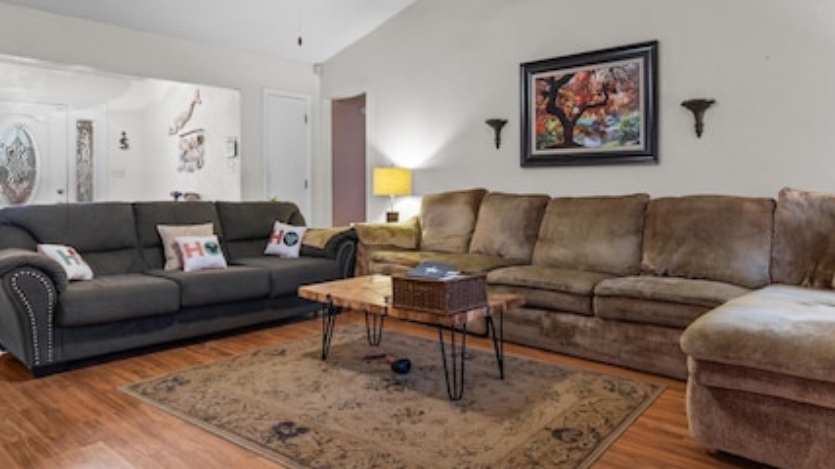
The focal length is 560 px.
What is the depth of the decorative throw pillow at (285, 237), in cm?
445.3
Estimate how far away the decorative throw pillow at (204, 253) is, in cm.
386.5
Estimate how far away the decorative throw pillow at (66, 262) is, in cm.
333.8
